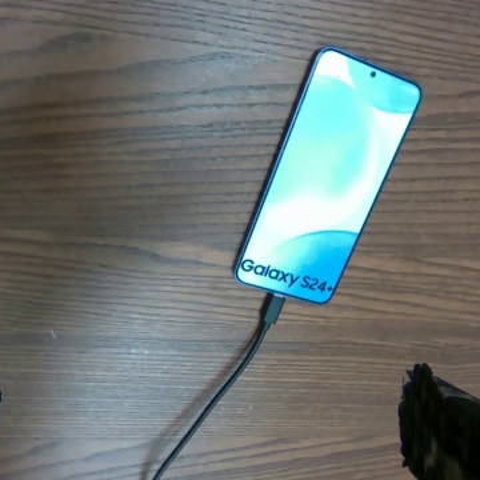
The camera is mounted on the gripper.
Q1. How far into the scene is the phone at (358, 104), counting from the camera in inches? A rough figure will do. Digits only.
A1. 11

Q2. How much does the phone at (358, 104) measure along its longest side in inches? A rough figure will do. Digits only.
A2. 6

